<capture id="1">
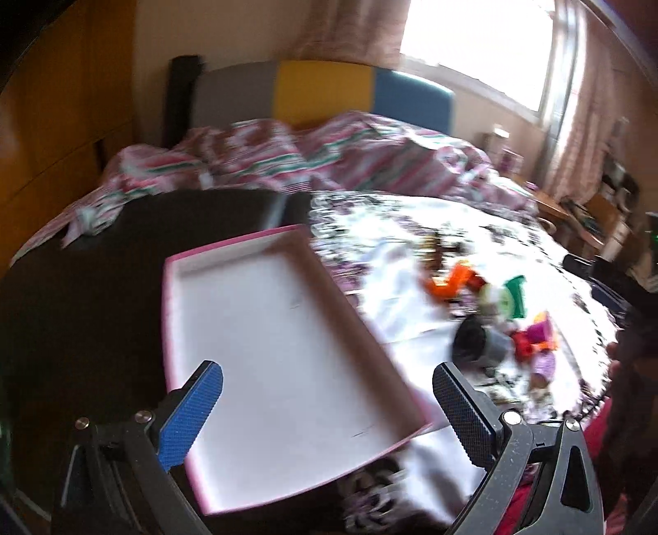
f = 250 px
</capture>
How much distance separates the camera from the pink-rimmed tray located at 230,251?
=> Depth: 32.5 cm.
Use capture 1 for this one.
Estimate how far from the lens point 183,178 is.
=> It's roughly 54.7 cm from the lens.
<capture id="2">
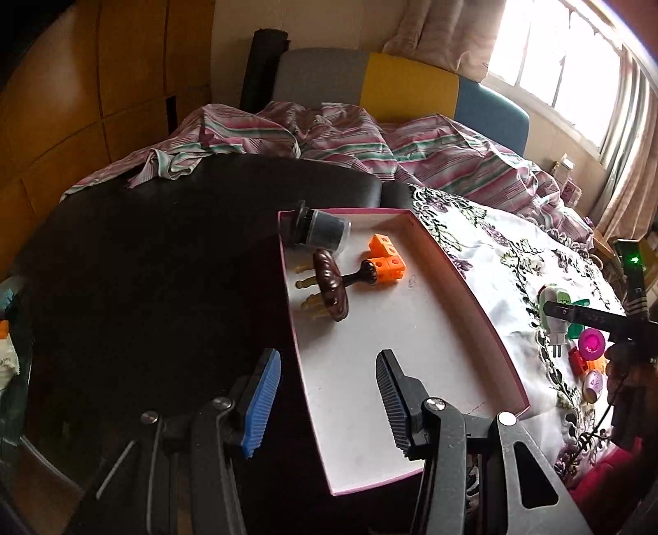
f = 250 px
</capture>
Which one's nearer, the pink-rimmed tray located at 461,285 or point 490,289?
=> It looks like the pink-rimmed tray located at 461,285 is nearer.
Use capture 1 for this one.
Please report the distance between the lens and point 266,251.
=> Around 34.8 cm.
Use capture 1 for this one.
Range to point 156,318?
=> Somewhere near 26.2 cm.
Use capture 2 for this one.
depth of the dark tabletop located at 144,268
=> 26.5 cm, roughly.
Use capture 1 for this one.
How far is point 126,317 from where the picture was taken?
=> 25.4 cm from the camera.
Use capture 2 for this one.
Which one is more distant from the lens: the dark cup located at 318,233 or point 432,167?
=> That would be point 432,167.
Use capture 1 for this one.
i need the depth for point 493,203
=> About 57.7 cm from the camera.
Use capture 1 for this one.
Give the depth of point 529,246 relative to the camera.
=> Close to 49.7 cm.
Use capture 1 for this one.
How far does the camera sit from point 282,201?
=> Roughly 48.8 cm.
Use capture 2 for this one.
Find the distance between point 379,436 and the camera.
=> 17.0 cm or so.
